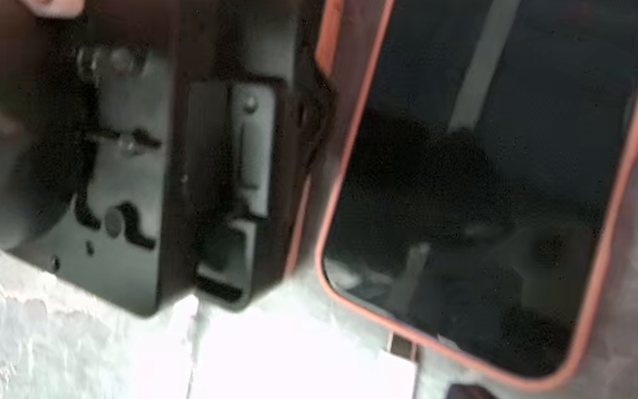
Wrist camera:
Does the surface at (627, 178) lie beyond 30 cm of the camera? Yes or no?
no
Does the surface at (483, 232) lie beyond 42 cm of the camera? Yes or no?
no
Does the surface at (614, 23) lie beyond 50 cm of the camera? Yes or no?
no
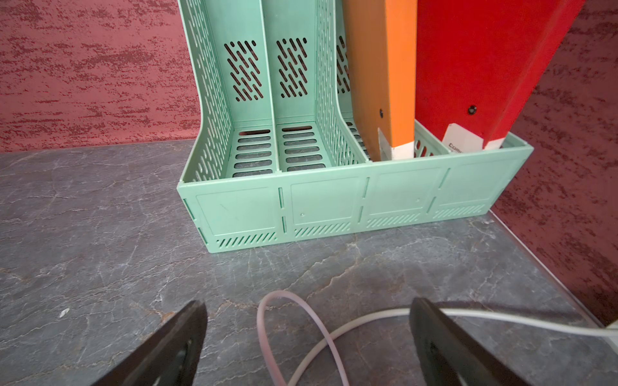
Does the surface at (238, 298) lie beyond 41 cm of the camera? Yes or no?
no
Does the surface at (171, 285) lie beyond 40 cm of the camera? Yes or no?
no
Does the surface at (360, 345) lie beyond 30 cm of the camera? Yes or no?
no
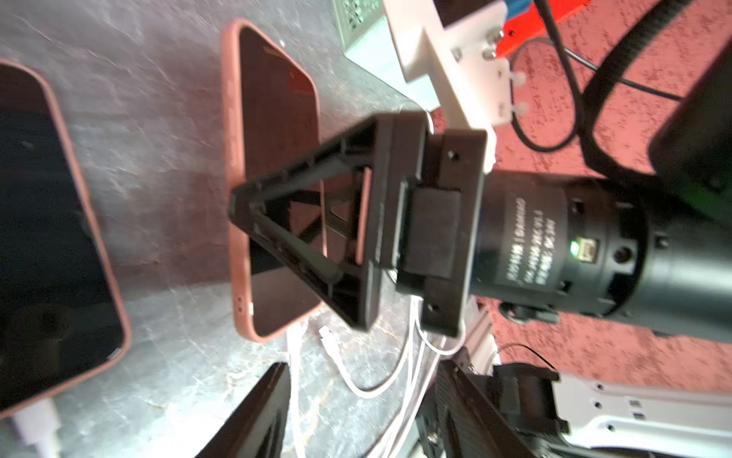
Does the surface at (193, 54) lie beyond 10 cm of the camera? Yes or no?
yes
Does the surface at (71, 146) lie beyond 6 cm of the camera? Yes or no?
yes
Does the surface at (514, 368) lie beyond 73 cm of the camera? Yes or no?
no
